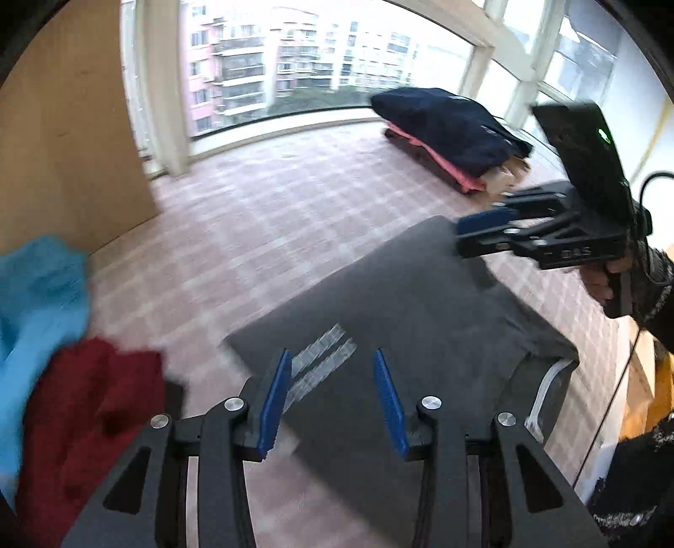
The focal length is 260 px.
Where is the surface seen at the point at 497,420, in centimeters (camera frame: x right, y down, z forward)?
(5.0, 4.2, 6.0)

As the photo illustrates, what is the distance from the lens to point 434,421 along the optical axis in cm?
6.5

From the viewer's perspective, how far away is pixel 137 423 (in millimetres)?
145

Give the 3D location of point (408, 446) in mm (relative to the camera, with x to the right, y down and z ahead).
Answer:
(21, 45, 61)

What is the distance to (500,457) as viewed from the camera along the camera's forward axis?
0.157 feet

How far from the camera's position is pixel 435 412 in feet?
0.22

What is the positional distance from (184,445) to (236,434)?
19mm

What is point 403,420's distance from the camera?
0.07 m

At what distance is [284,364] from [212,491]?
2.63 inches

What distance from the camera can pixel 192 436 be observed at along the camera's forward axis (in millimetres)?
61

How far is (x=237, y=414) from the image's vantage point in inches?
2.68

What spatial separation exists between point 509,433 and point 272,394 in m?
0.08

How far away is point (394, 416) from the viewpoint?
0.243 ft

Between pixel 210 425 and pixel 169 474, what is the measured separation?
0.068ft
